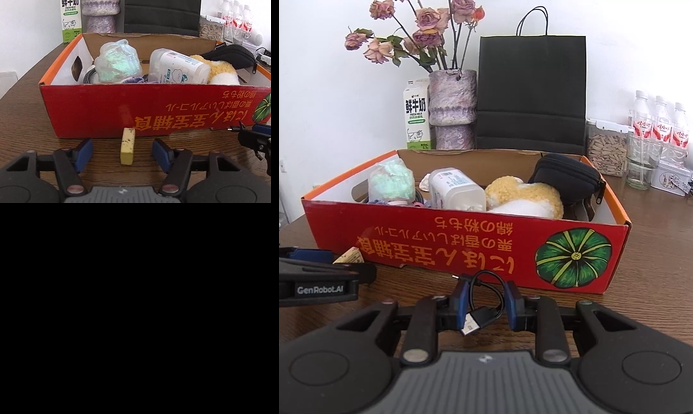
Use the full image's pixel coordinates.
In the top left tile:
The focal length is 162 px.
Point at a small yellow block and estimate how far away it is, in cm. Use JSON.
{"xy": [127, 148], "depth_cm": 14.2}
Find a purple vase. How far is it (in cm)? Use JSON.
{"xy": [101, 0], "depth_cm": 42.9}
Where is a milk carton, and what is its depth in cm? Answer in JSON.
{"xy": [71, 11], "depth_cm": 47.5}
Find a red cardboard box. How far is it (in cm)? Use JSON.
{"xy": [146, 106], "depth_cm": 14.9}
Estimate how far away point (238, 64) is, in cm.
22.7
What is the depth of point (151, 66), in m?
0.239
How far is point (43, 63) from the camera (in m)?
0.373
